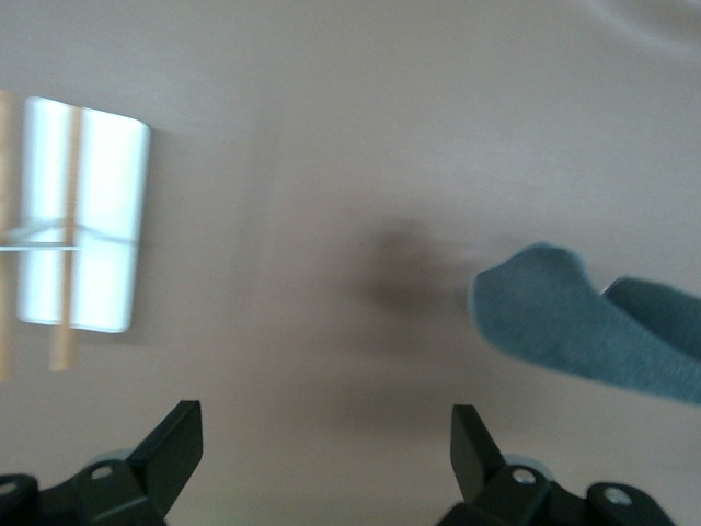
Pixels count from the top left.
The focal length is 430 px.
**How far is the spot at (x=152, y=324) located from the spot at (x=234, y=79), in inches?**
That's roughly 11.6 inches.

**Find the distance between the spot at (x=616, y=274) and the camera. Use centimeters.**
Depth: 58.2 centimeters.

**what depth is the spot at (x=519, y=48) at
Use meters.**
Estimated at 0.487 meters.

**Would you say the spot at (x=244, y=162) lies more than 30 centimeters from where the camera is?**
Yes

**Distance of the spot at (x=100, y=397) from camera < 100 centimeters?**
Yes

